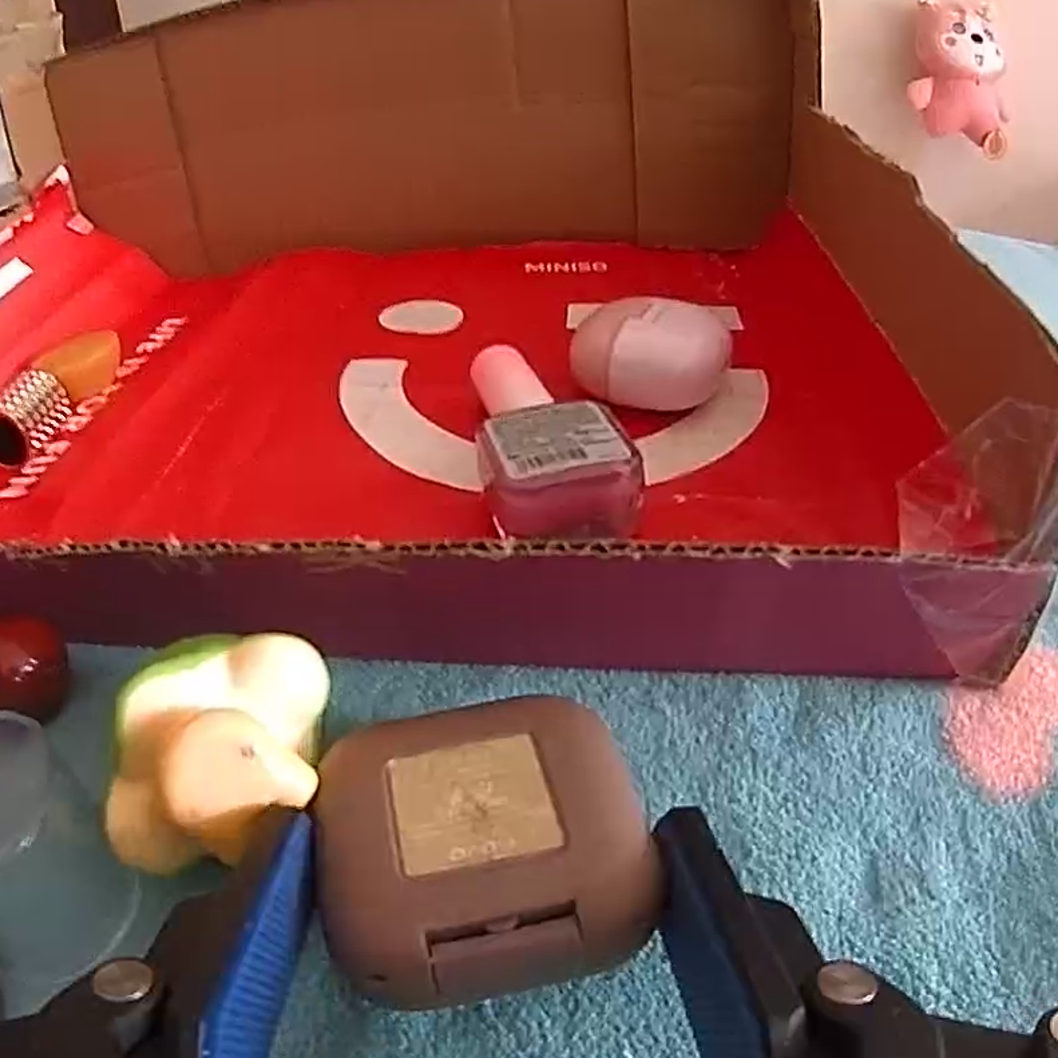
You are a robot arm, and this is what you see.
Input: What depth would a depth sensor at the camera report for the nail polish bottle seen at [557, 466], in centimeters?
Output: 17.9 centimetres
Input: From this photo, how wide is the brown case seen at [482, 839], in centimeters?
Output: 4.6 centimetres
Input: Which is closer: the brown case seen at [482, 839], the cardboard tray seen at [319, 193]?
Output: the brown case
